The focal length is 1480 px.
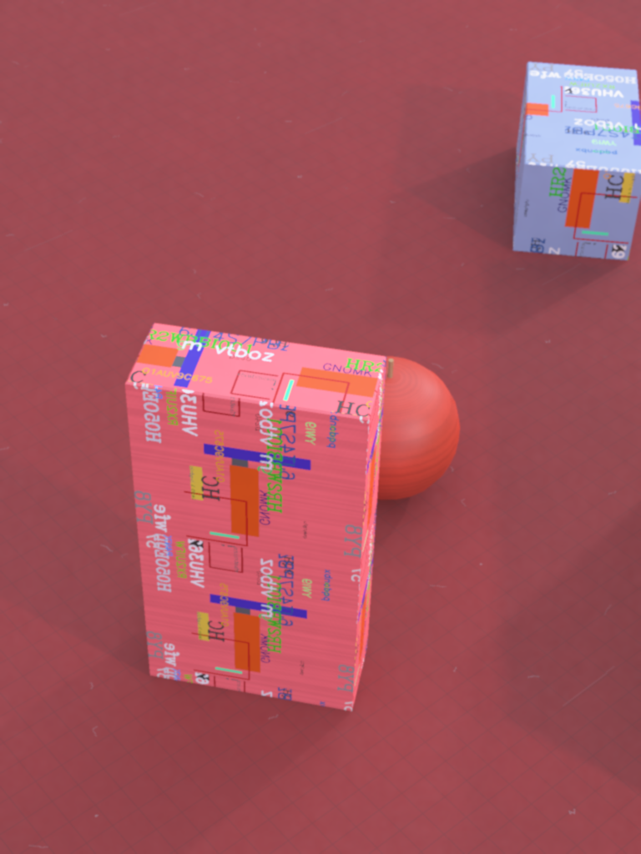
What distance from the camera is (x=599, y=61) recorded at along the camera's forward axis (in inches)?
42.74

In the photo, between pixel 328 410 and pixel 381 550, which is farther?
pixel 381 550

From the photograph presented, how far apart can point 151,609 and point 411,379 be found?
175 mm

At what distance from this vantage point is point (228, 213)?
3.041 feet

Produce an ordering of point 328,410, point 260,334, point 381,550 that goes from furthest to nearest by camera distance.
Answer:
point 260,334 → point 381,550 → point 328,410

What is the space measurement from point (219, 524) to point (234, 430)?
5.2 cm

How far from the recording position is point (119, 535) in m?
0.72

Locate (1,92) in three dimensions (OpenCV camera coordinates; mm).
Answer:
(-222, -233, 1032)

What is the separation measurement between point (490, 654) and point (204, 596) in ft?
0.46

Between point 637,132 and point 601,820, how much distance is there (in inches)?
17.66

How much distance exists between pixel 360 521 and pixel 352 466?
28mm

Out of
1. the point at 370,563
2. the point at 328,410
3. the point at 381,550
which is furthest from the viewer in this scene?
the point at 381,550

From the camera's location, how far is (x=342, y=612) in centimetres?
59.9

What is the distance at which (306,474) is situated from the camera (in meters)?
0.55

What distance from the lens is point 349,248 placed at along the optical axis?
2.957 feet

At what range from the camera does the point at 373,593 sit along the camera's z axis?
0.69 meters

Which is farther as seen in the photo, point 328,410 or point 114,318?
point 114,318

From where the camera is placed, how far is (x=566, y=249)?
2.943 ft

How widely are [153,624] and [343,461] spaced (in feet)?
0.45

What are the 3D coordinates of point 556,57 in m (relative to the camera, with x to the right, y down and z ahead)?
(0.173, -0.272, 1.089)

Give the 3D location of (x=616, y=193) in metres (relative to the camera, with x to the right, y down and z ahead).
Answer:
(0.173, -0.137, 0.867)

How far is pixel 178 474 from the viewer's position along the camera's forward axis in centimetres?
56.6

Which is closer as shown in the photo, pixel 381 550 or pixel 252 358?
pixel 252 358
